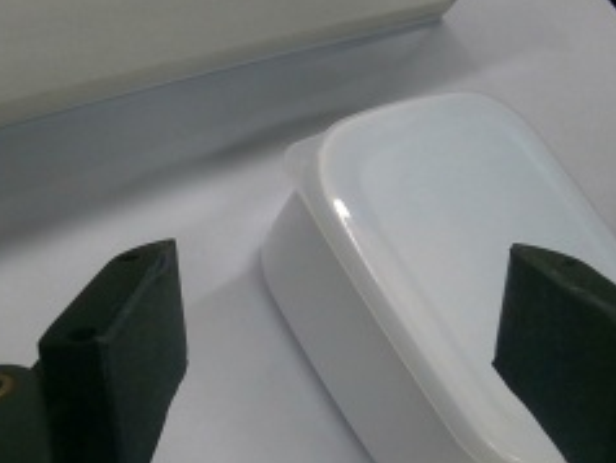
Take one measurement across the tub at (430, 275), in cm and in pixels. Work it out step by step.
Real span ≈ 12.2 cm
Edge pixels: (325, 384), (582, 197)
Apparent span = √((582 - 325)² + (384 - 197)²) = 318 px
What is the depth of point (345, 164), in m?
0.168
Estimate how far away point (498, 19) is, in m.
0.381
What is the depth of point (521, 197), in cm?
20.1
